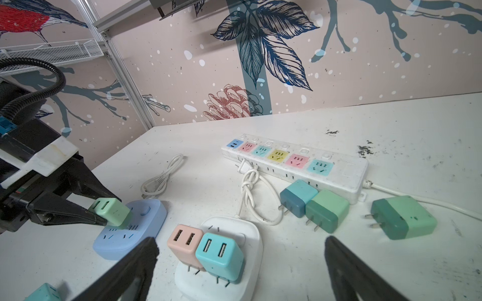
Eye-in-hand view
Which of the long white power strip at (332, 170) or the cyan plug at (220, 255) would a right-to-left scan of the image pass over second? The cyan plug
To bring the long white power strip at (332, 170) horizontally closer to the cyan plug at (220, 255), is moving it rightward in the image the wrong way? Yes
